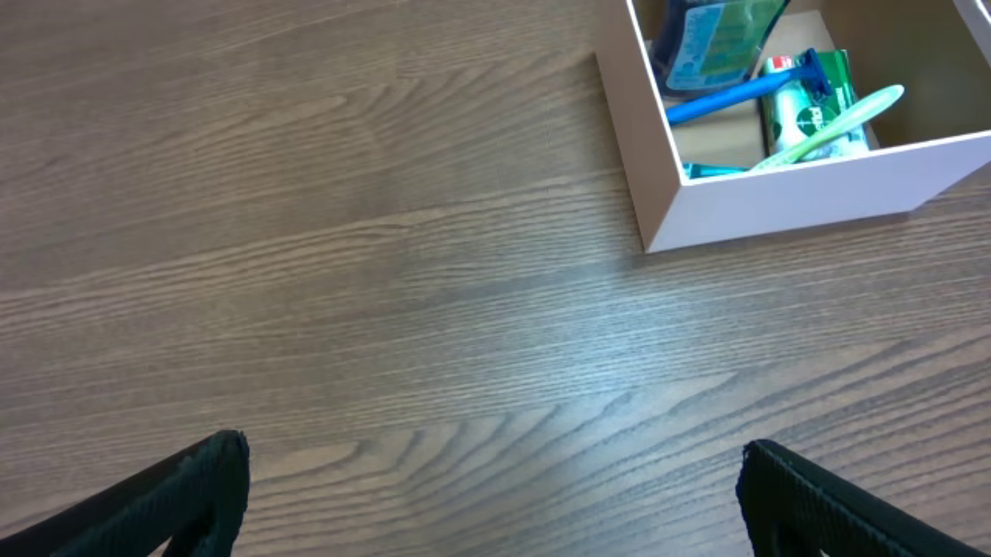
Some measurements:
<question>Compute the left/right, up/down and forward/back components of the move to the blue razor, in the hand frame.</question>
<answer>21.5 centimetres right, 5.0 centimetres up and 30.3 centimetres forward.</answer>
